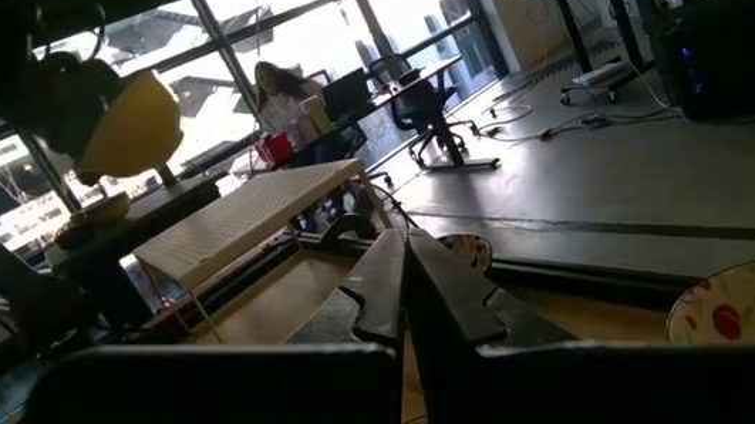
What is the red-flowered bowl at (745,305)'s position relative to the fingertips, in the tool frame? No need to be exact. Reply in plain English.
20 centimetres to the right, 11 centimetres down and 12 centimetres forward in the hand's frame.

